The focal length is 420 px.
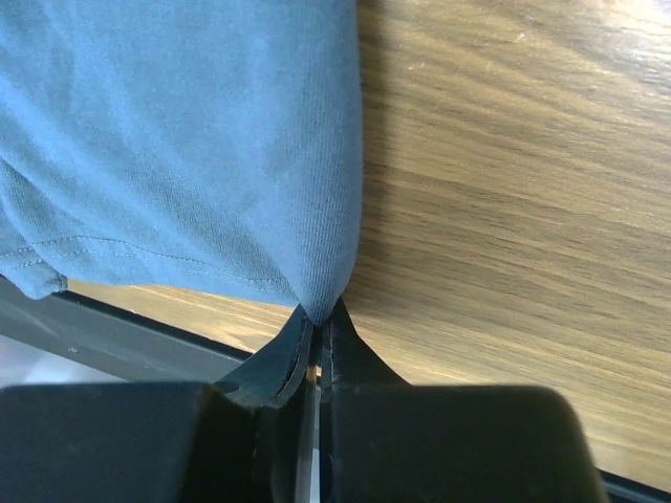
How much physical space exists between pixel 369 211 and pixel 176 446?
88 millimetres

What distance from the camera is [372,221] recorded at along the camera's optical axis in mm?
114

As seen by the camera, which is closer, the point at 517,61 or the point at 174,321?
the point at 517,61

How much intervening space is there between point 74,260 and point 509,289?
16.0 centimetres

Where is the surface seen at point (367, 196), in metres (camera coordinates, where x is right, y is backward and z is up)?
(0.008, -0.108, 0.015)

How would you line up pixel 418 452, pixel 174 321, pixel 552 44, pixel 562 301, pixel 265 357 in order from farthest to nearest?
pixel 174 321 > pixel 562 301 > pixel 265 357 > pixel 552 44 > pixel 418 452

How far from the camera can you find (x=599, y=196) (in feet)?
0.291

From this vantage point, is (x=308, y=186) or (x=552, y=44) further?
(x=308, y=186)

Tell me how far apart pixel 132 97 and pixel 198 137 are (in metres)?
0.019

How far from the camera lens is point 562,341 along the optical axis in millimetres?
130

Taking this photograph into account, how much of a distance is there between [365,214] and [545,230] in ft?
0.148

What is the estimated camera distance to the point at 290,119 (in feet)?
0.296

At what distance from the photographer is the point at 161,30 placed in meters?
0.089

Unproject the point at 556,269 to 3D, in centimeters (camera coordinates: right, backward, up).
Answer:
(5.8, -10.8, -0.4)

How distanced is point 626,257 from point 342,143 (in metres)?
0.074

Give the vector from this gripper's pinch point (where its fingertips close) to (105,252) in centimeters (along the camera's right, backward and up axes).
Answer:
(-8.4, -0.9, 2.0)

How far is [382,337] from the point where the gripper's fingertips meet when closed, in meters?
0.028

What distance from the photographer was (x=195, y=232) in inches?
5.30

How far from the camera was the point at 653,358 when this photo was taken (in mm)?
124

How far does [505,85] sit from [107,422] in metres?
0.081

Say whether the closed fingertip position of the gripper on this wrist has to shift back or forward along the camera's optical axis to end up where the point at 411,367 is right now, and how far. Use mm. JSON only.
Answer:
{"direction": "forward", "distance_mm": 23}

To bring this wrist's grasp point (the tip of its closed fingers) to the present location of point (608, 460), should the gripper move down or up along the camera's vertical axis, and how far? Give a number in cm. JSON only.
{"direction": "down", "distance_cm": 7.5}

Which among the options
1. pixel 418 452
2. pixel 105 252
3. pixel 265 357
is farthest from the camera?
pixel 105 252

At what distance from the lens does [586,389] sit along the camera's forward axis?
0.148 meters

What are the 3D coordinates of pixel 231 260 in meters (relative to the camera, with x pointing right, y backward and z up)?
(-0.036, -0.140, -0.002)

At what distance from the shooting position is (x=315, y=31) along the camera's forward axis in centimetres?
7.6

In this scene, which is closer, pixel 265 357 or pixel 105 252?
pixel 265 357
